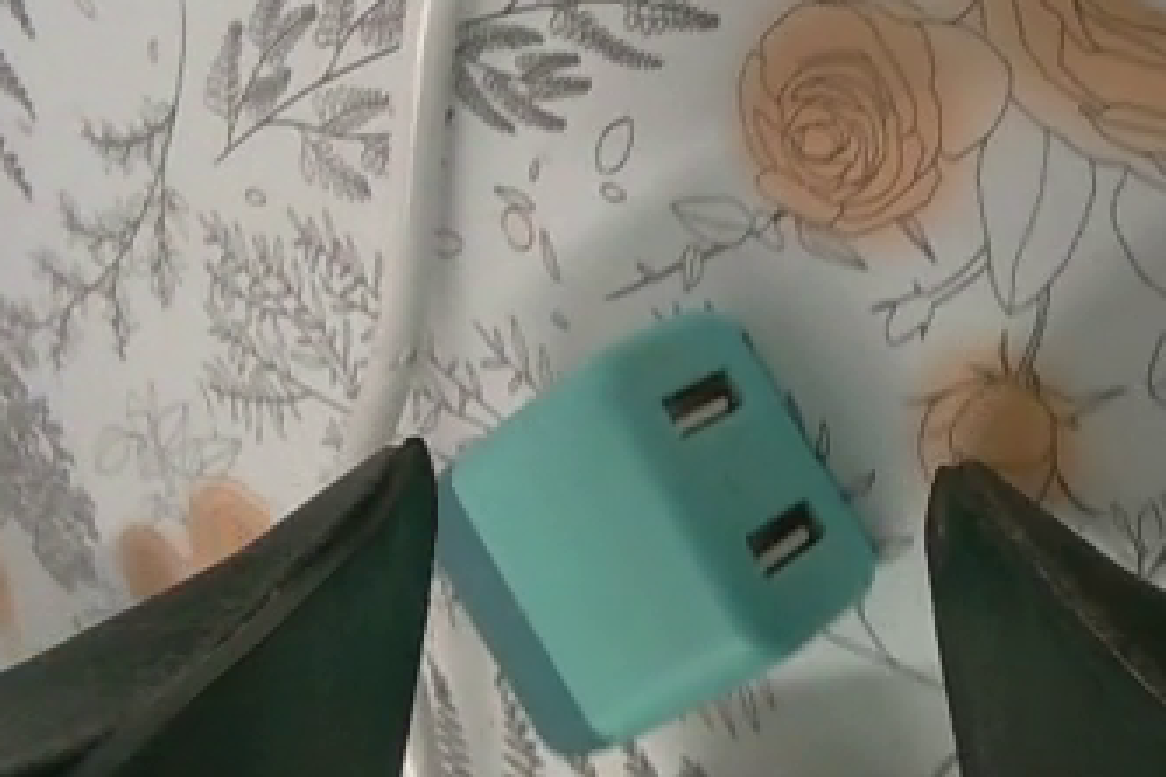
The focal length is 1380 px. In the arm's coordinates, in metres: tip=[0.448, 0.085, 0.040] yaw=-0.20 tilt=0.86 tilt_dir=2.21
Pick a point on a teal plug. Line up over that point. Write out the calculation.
Teal plug: at (646, 533)
Where the gripper would land: (696, 478)
Gap right in the image ≈ -0.003 m
Gap up in the image ≈ -0.006 m
Image right, in the arm's axes = (cos(yaw), sin(yaw)) = (cos(-0.20), sin(-0.20)) = (0.980, -0.199)
Image up, in the arm's axes = (-sin(yaw), cos(yaw)) = (0.199, 0.980)
Move = gap right × image right + gap up × image up = -0.003 × (0.980, -0.199) + (-0.006) × (0.199, 0.980) = (-0.004, -0.005) m
New position = tip + move = (0.448, 0.085) + (-0.004, -0.005) = (0.444, 0.080) m
Length of the move = √((-0.004)² + (-0.005)²) = 0.006 m
Already lined up (within 0.02 m)? 0.006 < 0.02, so yes
